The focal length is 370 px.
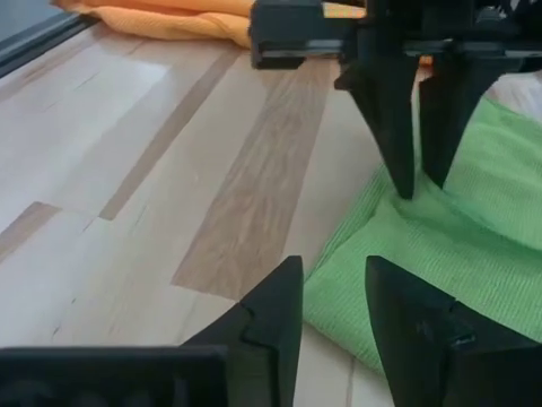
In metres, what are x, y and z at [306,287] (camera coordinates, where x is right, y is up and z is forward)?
(0.017, -0.040, 0.173)

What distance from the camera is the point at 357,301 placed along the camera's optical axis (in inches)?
6.65

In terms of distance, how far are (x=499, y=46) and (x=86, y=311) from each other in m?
0.233

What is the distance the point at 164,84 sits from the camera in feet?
0.970

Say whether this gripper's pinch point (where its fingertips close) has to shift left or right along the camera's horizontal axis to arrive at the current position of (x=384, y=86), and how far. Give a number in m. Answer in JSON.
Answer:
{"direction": "right", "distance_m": 0.037}

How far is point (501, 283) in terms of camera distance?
0.181 meters

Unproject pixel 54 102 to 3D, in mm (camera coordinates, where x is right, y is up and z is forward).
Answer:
(-149, 70, 265)

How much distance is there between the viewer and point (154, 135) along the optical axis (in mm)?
249

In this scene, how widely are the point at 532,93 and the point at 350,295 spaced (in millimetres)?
335

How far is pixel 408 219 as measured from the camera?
0.682 feet

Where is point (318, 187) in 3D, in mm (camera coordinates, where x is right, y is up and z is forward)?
(30, 10, 228)

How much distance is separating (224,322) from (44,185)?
0.613 feet

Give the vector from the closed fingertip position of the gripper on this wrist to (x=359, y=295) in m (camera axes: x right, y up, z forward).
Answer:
(0.023, -0.025, 0.063)

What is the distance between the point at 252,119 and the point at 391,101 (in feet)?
0.389

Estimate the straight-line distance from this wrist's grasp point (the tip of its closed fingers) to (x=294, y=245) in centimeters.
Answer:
8.7

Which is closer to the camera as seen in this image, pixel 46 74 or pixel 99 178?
pixel 99 178

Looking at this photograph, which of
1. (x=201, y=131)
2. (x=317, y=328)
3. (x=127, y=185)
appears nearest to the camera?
(x=317, y=328)

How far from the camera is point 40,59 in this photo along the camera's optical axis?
304mm

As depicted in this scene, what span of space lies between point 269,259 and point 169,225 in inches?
2.20

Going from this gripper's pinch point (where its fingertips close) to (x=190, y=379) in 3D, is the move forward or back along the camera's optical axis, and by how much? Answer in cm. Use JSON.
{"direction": "back", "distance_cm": 7.2}

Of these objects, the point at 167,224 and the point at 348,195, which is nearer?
the point at 167,224

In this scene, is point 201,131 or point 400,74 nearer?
point 400,74

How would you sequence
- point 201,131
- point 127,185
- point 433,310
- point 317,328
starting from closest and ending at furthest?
1. point 433,310
2. point 317,328
3. point 127,185
4. point 201,131

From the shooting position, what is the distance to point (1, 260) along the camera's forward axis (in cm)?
17.5

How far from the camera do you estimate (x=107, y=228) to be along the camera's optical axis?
0.632ft

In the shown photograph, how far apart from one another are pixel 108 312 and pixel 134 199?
0.068 m

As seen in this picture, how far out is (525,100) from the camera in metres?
0.342
